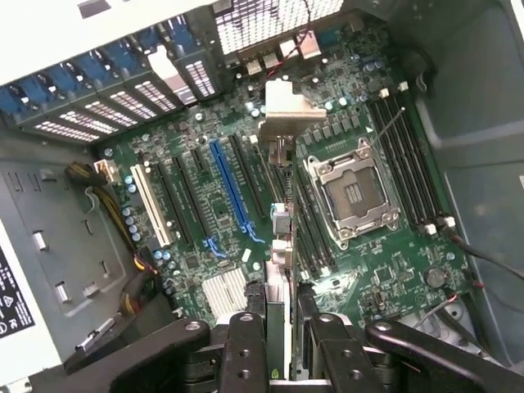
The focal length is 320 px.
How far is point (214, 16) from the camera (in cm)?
20.3
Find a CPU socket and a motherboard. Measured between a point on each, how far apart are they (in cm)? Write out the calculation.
CPU socket: at (354, 196), depth ≈ 33.1 cm
Motherboard: at (199, 188), depth ≈ 33.2 cm
Offset in the image plane ≈ 15.9 cm
Depth offset = 33.2 − 33.1 = 0.1 cm
Total distance = √(offset in the image plane² + depth offset²) = √(15.9² + 0.1²) = 15.9 cm
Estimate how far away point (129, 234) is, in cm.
33.0
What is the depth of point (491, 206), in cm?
27.7
